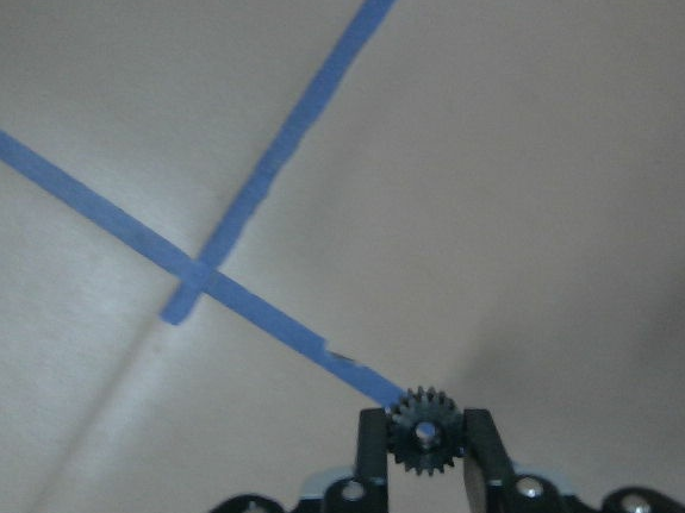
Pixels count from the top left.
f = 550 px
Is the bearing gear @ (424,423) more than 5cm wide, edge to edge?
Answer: no
